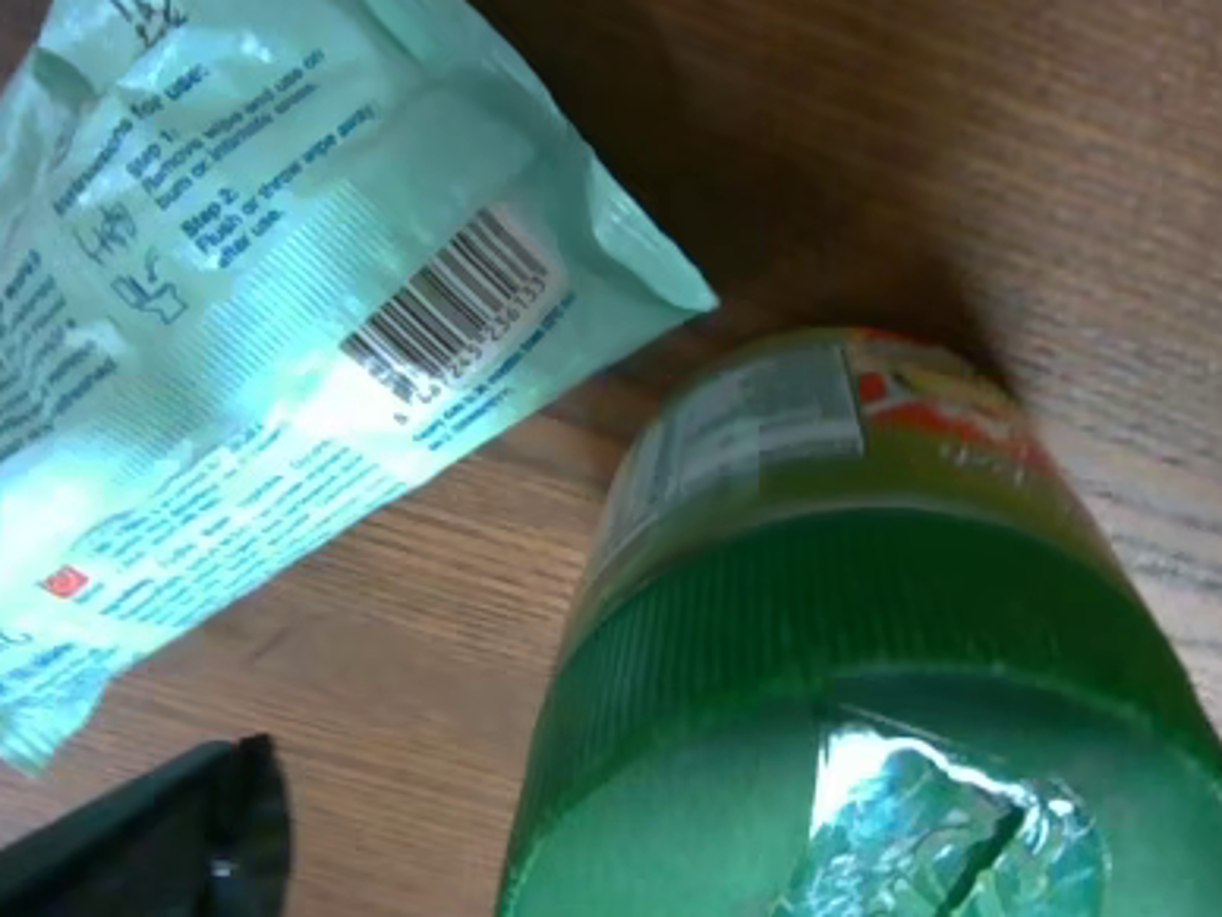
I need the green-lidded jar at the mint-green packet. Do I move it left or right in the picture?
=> left
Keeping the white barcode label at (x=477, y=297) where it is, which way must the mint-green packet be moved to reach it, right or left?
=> right
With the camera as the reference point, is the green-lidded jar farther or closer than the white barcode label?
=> closer
